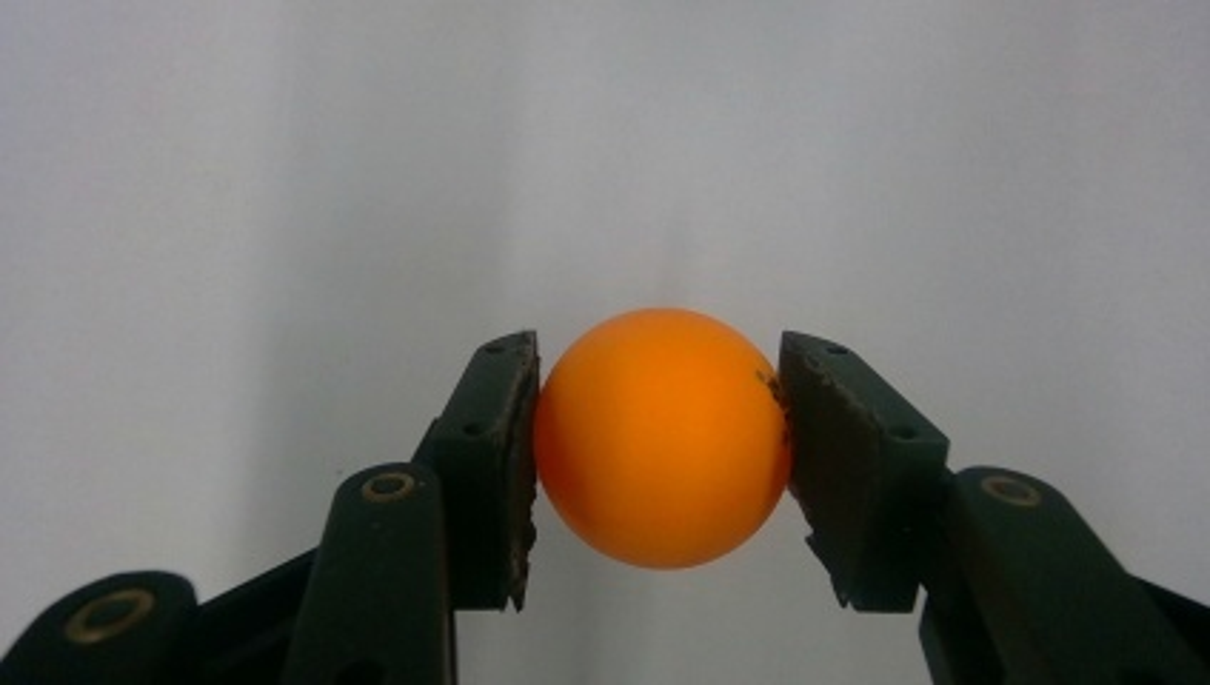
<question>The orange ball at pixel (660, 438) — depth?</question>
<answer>About 3 inches from the camera.</answer>
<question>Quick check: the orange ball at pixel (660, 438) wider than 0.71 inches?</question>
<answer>Yep.</answer>
